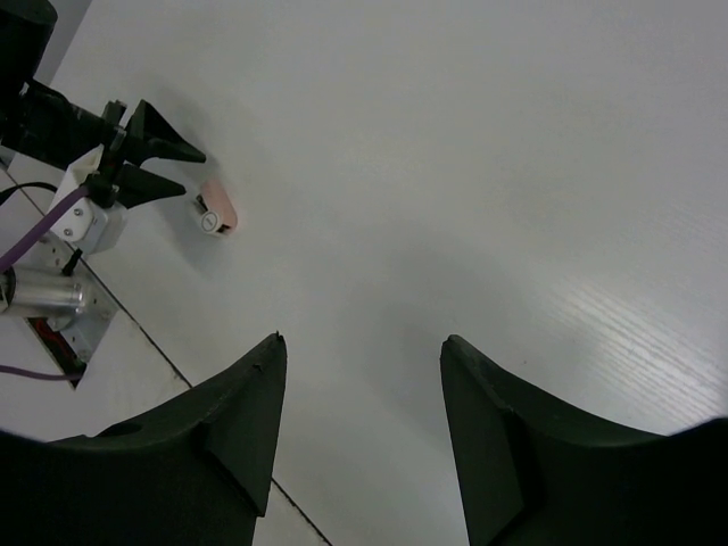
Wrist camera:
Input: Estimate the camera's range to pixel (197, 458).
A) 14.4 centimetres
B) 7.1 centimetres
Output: B
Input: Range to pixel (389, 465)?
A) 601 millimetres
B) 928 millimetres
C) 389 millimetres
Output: C
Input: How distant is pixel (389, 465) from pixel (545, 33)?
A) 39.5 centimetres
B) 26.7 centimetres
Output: A
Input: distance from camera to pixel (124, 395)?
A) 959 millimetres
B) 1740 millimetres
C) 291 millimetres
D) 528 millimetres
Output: D
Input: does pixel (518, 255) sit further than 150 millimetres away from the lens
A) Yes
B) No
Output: A
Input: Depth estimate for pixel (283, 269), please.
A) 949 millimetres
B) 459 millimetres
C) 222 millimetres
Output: B
